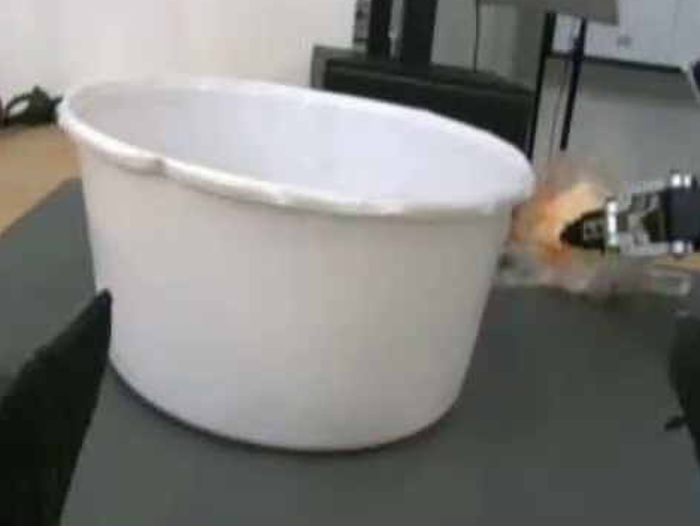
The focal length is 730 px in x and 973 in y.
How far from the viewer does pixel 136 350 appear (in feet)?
1.000

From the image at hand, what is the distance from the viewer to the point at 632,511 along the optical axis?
30.7cm

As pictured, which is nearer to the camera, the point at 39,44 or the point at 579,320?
the point at 579,320

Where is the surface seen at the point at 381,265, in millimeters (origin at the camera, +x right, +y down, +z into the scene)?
(11, 1, 274)

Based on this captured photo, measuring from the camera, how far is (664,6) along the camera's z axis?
2.768 meters

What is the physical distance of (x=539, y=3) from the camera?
77.28 inches

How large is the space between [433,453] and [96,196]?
6.54 inches

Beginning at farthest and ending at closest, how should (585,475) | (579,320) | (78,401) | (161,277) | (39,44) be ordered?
1. (39,44)
2. (579,320)
3. (585,475)
4. (161,277)
5. (78,401)

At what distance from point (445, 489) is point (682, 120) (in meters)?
3.105

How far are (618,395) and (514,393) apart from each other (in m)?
0.064

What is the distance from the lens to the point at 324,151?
464mm

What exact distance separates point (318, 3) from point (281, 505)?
593 mm

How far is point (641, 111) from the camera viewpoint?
10.025 ft

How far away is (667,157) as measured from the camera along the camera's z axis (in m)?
3.050

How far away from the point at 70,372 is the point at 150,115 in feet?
1.062

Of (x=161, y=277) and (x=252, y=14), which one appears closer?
(x=161, y=277)

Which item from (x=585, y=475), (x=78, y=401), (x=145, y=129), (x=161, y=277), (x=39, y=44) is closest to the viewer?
(x=78, y=401)

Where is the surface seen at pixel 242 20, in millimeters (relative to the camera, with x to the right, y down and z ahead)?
(-117, -195, 796)

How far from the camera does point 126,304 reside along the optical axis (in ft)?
0.983

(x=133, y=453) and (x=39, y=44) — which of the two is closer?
(x=133, y=453)

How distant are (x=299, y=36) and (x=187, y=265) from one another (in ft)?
1.839

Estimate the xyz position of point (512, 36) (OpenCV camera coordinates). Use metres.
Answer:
(0.622, -0.647, 2.860)

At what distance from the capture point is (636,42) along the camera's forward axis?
2.789 m
